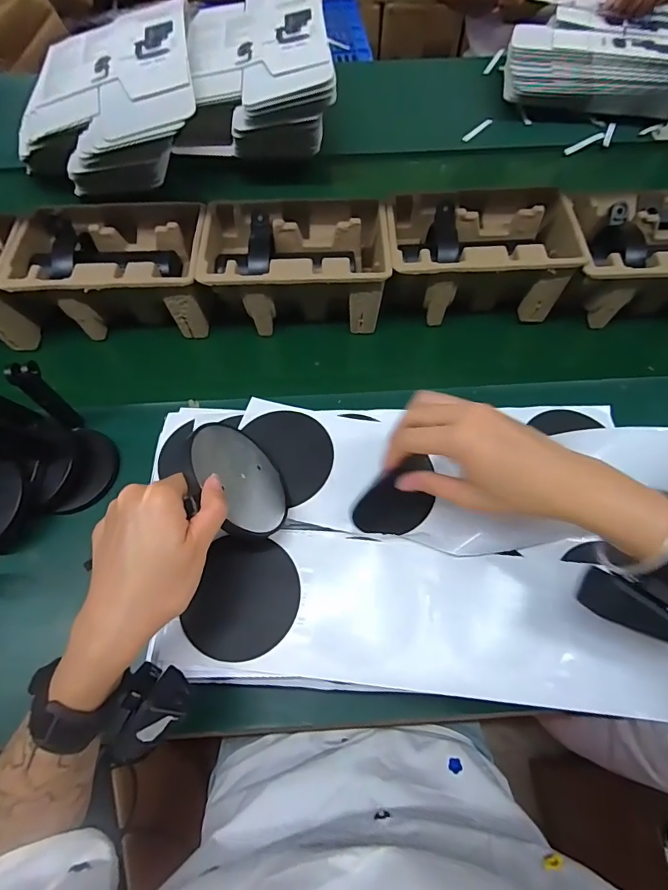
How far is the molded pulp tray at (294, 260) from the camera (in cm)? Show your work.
Edge pixels: (196, 269), (391, 269)
Physical size ≈ 25.3 cm
Size in the image = 391 − 196 = 195 px
Focal length ≈ 440 px
Distance = focal length × physical size ÷ size in the image = 440 × 25.3 ÷ 195 = 57.1 cm
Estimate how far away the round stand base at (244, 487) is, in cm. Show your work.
Edge pixels: (201, 427), (274, 533)
Physical size ≈ 10.3 cm
Size in the image = √((274 − 201)² + (533 − 427)²) = 129 px
Distance = focal length × physical size ÷ size in the image = 440 × 10.3 ÷ 129 = 35.1 cm
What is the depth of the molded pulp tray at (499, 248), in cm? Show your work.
Edge pixels: (390, 260), (588, 255)
Physical size ≈ 25.8 cm
Size in the image = √((588 − 390)² + (260 − 255)²) = 198 px
Distance = focal length × physical size ÷ size in the image = 440 × 25.8 ÷ 198 = 57.3 cm
